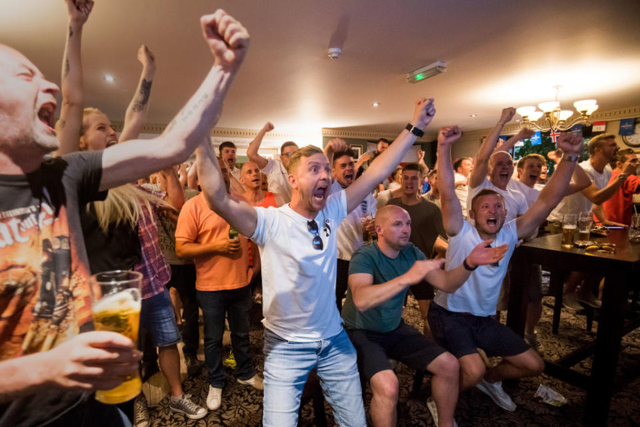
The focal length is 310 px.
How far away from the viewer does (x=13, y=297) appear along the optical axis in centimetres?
63

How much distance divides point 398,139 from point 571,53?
404cm

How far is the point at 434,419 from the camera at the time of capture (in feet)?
6.48

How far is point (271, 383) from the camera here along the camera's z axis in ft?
4.58

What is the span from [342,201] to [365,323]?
28.8 inches

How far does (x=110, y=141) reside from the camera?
1225 mm

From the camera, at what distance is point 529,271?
2.25 m

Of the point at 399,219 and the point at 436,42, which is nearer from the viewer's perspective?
the point at 399,219

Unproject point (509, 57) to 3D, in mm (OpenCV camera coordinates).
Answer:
(2598, -2149, 4227)

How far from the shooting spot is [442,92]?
599cm

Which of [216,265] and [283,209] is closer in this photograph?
[283,209]

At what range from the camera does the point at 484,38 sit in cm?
365

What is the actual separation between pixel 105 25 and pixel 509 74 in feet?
18.2

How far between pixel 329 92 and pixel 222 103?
5529 mm

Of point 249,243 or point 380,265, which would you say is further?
point 249,243

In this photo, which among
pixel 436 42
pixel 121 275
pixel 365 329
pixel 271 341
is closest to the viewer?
pixel 121 275

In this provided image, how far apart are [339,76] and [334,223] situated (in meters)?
4.01

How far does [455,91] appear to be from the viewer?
594 cm

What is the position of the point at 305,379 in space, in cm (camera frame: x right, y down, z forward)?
(-7, 78, 145)

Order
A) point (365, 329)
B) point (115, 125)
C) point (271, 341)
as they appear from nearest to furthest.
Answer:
point (271, 341) → point (365, 329) → point (115, 125)

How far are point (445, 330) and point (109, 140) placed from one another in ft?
6.83

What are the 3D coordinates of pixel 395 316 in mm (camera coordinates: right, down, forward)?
(446, 612, 1828)

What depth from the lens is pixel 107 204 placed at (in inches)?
49.9
